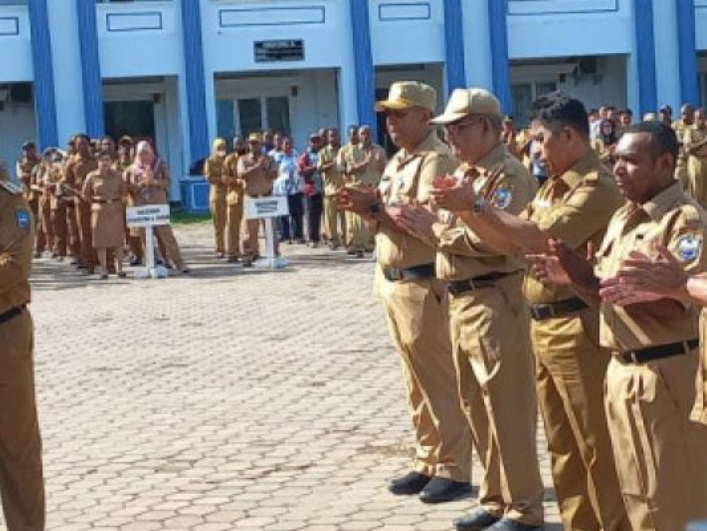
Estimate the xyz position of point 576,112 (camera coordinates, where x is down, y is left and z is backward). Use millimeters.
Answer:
(-561, -815, -5347)

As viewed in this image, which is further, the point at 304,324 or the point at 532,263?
the point at 304,324

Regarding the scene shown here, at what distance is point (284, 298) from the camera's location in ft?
52.5

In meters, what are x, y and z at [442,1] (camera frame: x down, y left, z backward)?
(-5.62, -1.90, -31.21)

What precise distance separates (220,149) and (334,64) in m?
10.9

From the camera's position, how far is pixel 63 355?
1251 centimetres

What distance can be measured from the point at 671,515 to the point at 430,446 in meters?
2.54

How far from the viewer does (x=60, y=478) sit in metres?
7.73

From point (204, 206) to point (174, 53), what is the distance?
3182mm

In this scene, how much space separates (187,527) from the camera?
21.4 feet

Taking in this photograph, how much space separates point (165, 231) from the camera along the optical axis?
1936 cm

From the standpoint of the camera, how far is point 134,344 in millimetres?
12891

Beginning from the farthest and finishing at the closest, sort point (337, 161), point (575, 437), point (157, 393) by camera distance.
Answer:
1. point (337, 161)
2. point (157, 393)
3. point (575, 437)

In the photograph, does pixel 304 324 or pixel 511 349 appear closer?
pixel 511 349

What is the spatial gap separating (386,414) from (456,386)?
7.04ft

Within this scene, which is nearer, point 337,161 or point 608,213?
point 608,213

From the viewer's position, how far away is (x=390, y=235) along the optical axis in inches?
269

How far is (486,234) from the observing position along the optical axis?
534cm

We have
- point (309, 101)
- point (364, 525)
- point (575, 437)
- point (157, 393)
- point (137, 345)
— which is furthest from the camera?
point (309, 101)

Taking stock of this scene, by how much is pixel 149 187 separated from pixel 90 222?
93cm

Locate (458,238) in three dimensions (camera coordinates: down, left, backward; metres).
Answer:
(-0.11, -0.43, -6.07)

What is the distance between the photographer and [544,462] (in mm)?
7402

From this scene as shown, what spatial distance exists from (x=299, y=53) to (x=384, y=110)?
24149mm
